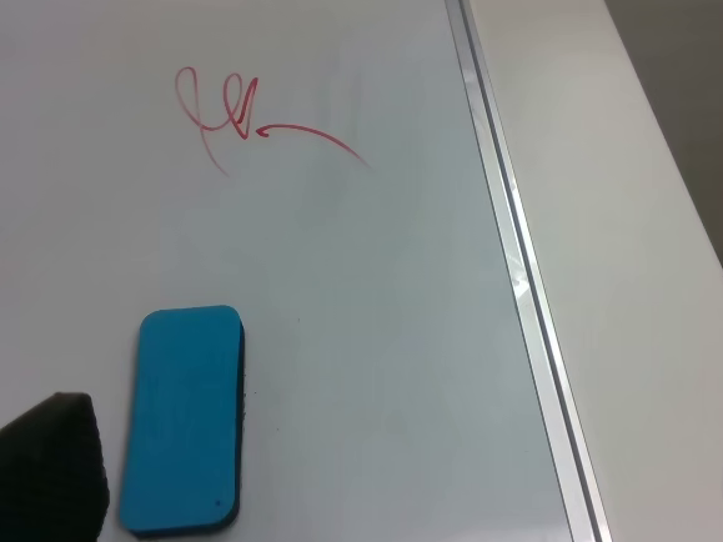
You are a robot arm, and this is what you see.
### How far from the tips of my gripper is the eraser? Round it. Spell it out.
twenty-nine centimetres

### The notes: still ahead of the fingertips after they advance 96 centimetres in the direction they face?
no

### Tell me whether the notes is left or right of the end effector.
left

